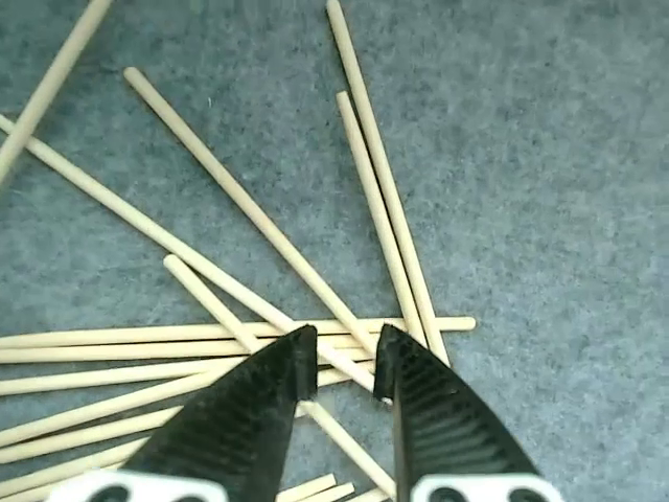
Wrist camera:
the surface at [293, 97] depth estimate: 190 millimeters
distance from camera to the surface at [138, 477]: 73 millimeters
the surface at [638, 241] distance from lens: 204 millimeters
the surface at [566, 16] depth value: 199 millimeters
